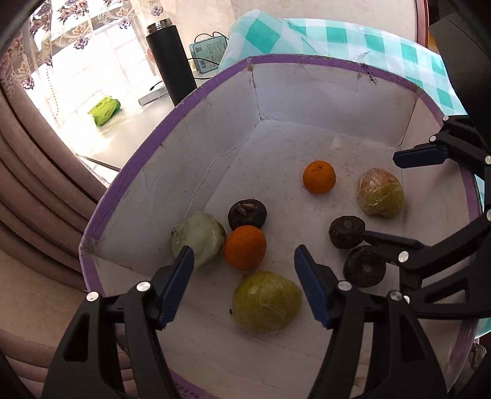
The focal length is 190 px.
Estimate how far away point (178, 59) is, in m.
0.285
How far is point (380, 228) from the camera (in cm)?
17.1
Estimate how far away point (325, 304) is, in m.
0.064
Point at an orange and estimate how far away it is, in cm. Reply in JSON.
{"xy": [244, 249], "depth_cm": 16.2}
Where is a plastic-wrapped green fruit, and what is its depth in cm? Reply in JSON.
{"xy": [266, 301], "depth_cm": 13.7}
